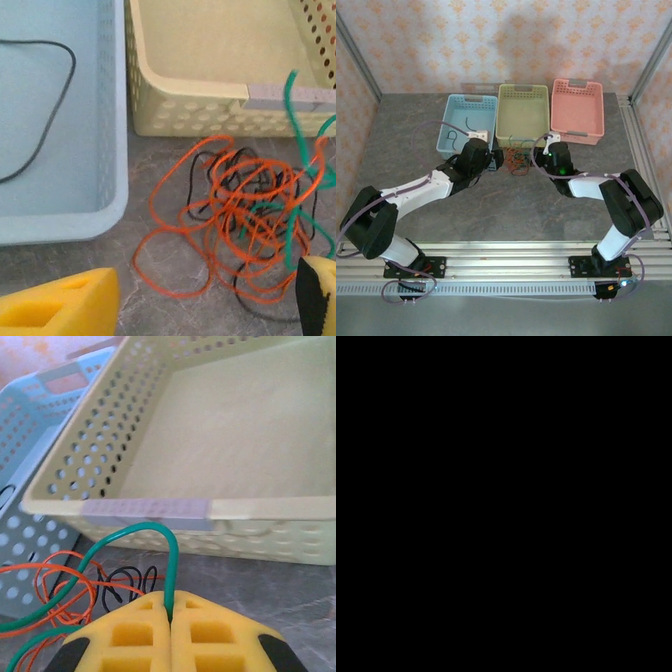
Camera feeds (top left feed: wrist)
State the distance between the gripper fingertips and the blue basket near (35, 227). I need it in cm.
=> About 7.8cm from the blue basket near (35, 227).
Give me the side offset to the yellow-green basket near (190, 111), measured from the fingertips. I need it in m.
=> That's 0.012m left.
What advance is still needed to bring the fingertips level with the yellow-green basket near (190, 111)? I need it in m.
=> Looks like 0.148m.
